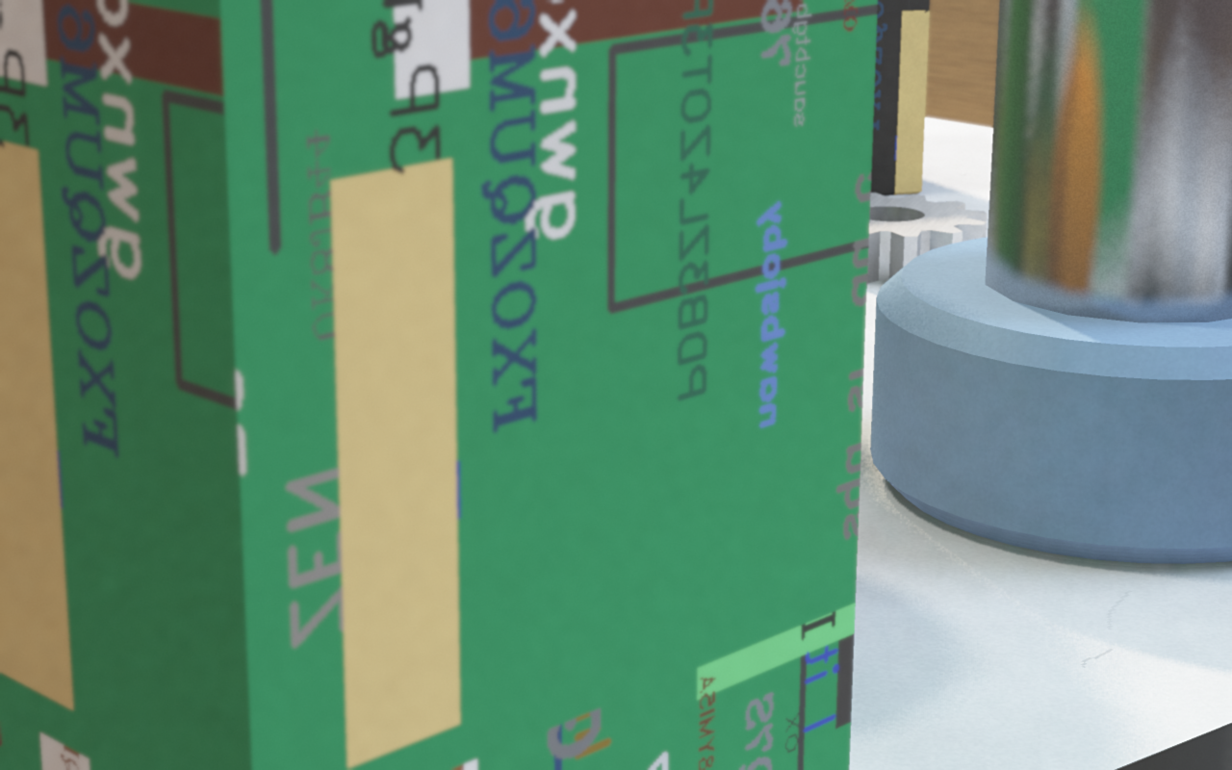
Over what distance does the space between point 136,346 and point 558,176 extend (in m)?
0.030

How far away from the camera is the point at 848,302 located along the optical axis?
0.618 feet

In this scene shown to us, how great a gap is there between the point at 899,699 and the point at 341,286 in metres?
0.192

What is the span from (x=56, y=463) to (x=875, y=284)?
1.291ft

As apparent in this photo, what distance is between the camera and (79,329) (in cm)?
15.8

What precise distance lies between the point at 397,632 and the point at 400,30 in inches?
1.57

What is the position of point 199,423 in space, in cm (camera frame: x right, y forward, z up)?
(-2.6, 15.1, -0.2)

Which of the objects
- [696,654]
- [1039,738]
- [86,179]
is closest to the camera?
[86,179]

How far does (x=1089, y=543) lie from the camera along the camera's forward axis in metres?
0.375

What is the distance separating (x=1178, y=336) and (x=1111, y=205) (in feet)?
0.075

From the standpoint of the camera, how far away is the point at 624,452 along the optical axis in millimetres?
173

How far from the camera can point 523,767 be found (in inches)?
6.80

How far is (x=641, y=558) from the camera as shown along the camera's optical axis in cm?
17.7

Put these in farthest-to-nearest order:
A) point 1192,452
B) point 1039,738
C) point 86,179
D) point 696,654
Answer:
1. point 1192,452
2. point 1039,738
3. point 696,654
4. point 86,179

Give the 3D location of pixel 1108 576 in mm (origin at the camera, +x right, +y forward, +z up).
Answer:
(75, 373, -29)

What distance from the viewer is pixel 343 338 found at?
0.152 m

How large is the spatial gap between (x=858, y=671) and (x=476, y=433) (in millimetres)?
183

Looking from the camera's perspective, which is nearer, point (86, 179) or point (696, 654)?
point (86, 179)

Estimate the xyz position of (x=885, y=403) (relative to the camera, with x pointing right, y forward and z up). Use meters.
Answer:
(0.045, 0.401, -0.003)

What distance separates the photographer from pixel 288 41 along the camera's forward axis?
14.5 centimetres

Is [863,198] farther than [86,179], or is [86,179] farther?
[863,198]

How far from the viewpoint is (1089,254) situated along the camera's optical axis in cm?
38.1
